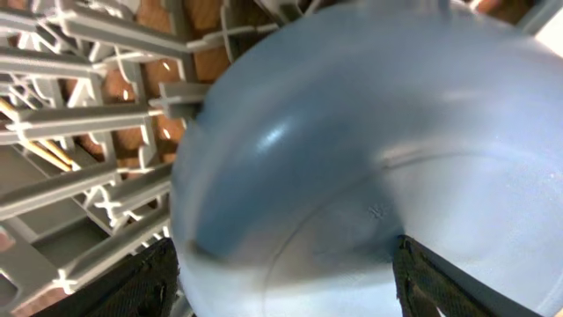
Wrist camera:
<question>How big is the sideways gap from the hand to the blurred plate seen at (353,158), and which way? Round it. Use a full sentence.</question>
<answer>The lateral move that lines the hand up with the blurred plate seen at (353,158) is 2 centimeters right.</answer>
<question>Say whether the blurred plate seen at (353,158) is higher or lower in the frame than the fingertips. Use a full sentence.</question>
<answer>In the frame, the blurred plate seen at (353,158) appears higher than the fingertips.</answer>
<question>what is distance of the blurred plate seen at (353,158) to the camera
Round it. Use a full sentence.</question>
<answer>The distance from the camera to the blurred plate seen at (353,158) comes out to 9 centimeters.</answer>
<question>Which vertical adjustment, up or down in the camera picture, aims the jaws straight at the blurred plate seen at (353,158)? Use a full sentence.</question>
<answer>Going by the hand-eye camera, the hand must shift toward the blurred plate seen at (353,158) up.</answer>
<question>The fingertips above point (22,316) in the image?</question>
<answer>Yes.</answer>
